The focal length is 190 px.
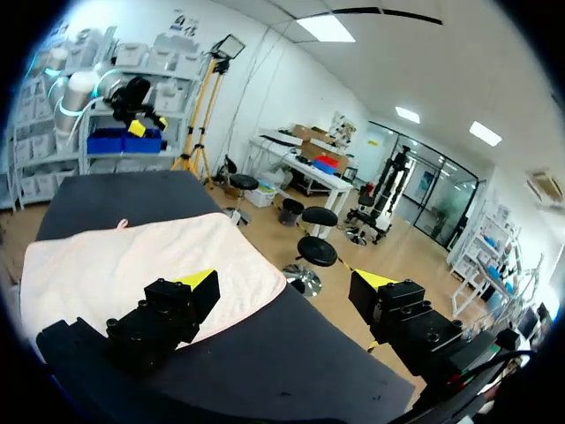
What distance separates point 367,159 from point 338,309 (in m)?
4.05

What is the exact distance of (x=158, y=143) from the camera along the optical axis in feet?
4.45

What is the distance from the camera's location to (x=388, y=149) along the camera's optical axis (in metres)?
3.91

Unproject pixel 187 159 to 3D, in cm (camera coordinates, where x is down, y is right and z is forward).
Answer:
(-51.1, -100.3, 163.8)

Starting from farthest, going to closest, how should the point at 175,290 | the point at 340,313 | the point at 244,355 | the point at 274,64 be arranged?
the point at 274,64, the point at 340,313, the point at 244,355, the point at 175,290

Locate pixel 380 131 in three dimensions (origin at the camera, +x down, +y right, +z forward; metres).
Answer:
(-1.993, 2.371, 3.969)

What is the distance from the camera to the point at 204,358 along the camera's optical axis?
0.21 meters

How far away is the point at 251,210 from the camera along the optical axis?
7.016 ft

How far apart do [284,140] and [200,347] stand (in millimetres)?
2388

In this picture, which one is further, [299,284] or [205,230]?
[299,284]

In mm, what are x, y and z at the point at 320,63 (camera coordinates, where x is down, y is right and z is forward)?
(-2456, 551, 2362)

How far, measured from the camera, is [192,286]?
0.07 metres

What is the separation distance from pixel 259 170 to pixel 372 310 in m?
2.78

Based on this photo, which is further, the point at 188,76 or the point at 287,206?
the point at 287,206

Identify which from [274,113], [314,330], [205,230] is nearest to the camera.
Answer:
[314,330]

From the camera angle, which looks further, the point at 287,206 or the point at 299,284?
the point at 287,206

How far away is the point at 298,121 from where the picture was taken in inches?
111.06

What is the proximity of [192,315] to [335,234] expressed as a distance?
2381mm

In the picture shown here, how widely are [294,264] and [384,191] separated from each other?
174.8 centimetres

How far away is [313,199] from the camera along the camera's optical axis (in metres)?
3.05

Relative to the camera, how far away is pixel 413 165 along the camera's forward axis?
363.6 centimetres

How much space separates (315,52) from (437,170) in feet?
11.67

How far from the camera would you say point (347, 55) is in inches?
72.07
